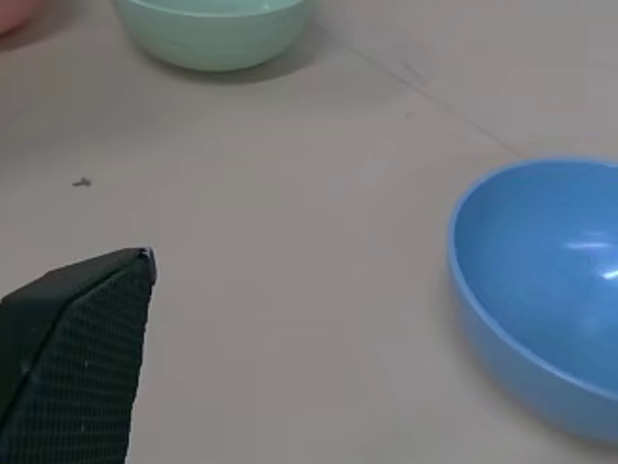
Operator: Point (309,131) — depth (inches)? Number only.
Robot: 16.2
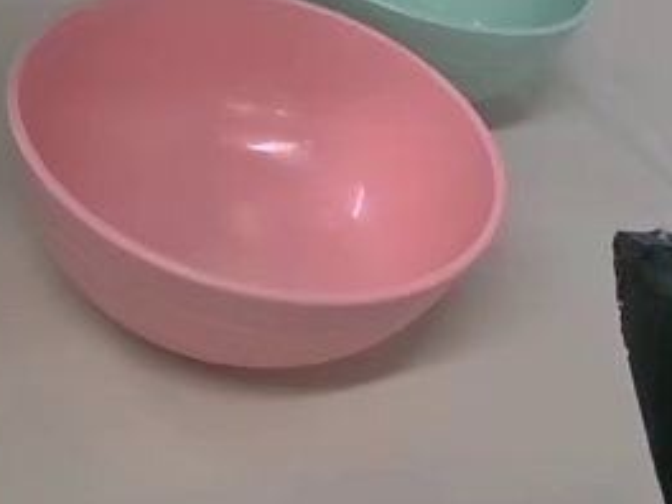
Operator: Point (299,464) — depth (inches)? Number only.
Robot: 10.0
